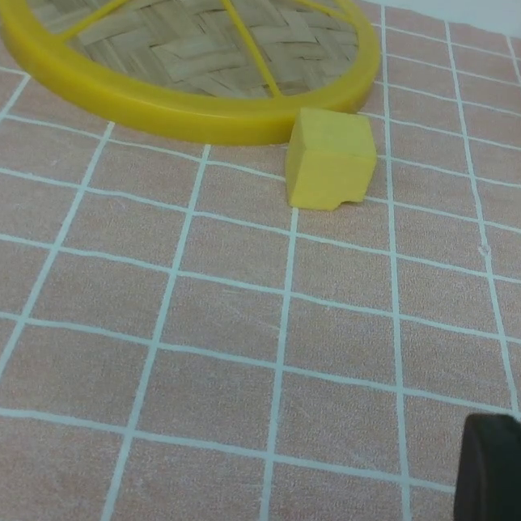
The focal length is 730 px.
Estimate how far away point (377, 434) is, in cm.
27.6
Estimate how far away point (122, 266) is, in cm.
30.4
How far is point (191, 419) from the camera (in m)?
0.261
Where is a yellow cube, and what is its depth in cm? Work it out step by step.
Position in the image: (331, 156)
Edges: (325, 209), (337, 112)
Span in pixels = sqrt((337 - 325)**2 + (209 - 112)**2) = 98 px
True span ~ 4.7 cm
Depth = focal length * true span / span in pixels = 730 * 4.7 / 98 = 35.0 cm
